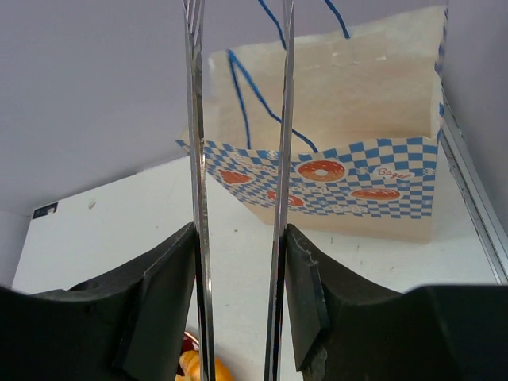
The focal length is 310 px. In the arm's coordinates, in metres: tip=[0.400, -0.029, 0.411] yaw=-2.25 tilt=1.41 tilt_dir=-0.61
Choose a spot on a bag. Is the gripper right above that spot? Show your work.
Bag: at (386, 53)
Going straight down, the gripper lands at: (361, 321)
Gap right in the picture ≈ 0.104 m
Gap up in the picture ≈ 0.255 m
Picture right, in the arm's axes = (cos(yaw), sin(yaw)) = (cos(-2.25), sin(-2.25)) = (-0.628, -0.778)
Picture up, in the arm's axes = (-sin(yaw), cos(yaw)) = (0.778, -0.628)
Move = gap right × picture right + gap up × picture up = 0.104 × (-0.628, -0.778) + 0.255 × (0.778, -0.628) = (0.133, -0.241) m
New position = tip + move = (0.400, -0.029) + (0.133, -0.241) = (0.533, -0.270) m
Length of the move = √(0.133² + (-0.241)²) = 0.275 m
Lined up (within 0.02 m)? 0.275 ≥ 0.02, so no
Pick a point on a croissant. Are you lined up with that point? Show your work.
Croissant: at (189, 359)
Going straight down, the gripper lands at: (361, 321)
Gap right in the picture ≈ -0.269 m
Gap up in the picture ≈ -0.049 m
Picture right, in the arm's axes = (cos(yaw), sin(yaw)) = (cos(-2.25), sin(-2.25)) = (-0.628, -0.778)
Picture up, in the arm's axes = (-sin(yaw), cos(yaw)) = (0.778, -0.628)
Move = gap right × picture right + gap up × picture up = -0.269 × (-0.628, -0.778) + (-0.049) × (0.778, -0.628) = (0.131, 0.240) m
New position = tip + move = (0.400, -0.029) + (0.131, 0.240) = (0.531, 0.211) m
Length of the move = √(0.131² + 0.240²) = 0.273 m
Lined up (within 0.02 m)? 0.273 ≥ 0.02, so no
